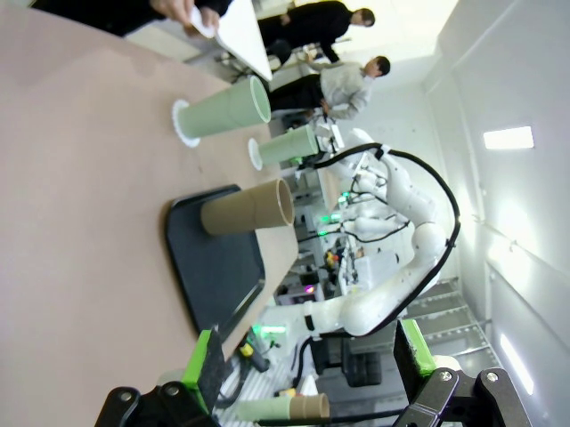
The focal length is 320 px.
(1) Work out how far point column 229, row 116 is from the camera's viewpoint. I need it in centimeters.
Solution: Around 54.8 cm
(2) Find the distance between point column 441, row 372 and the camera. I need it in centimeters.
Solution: Around 8.1 cm
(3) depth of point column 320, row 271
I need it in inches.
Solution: Around 99.3 in
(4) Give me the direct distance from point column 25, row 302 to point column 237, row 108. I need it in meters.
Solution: Around 0.438 m
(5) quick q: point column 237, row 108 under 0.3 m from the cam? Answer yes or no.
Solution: No
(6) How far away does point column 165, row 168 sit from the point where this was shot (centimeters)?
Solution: Around 51.5 cm
